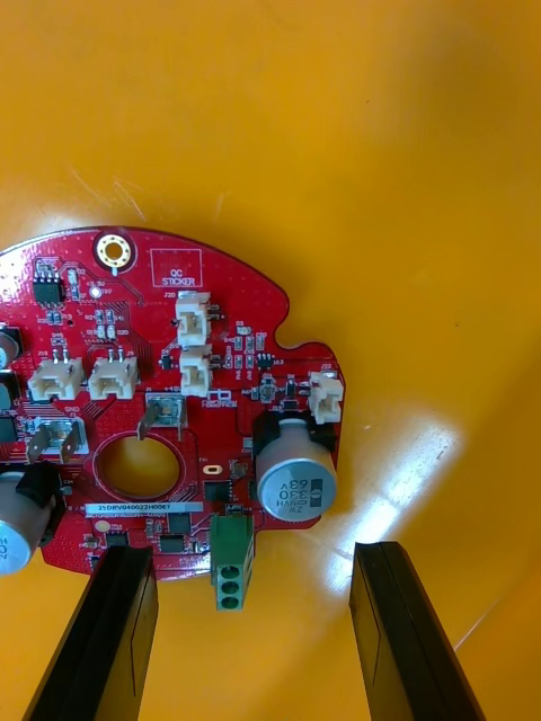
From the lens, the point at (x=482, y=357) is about 11 centimetres away.
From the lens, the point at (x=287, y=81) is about 9 centimetres away.
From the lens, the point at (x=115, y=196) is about 9 centimetres away.
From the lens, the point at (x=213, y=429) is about 10 centimetres away.
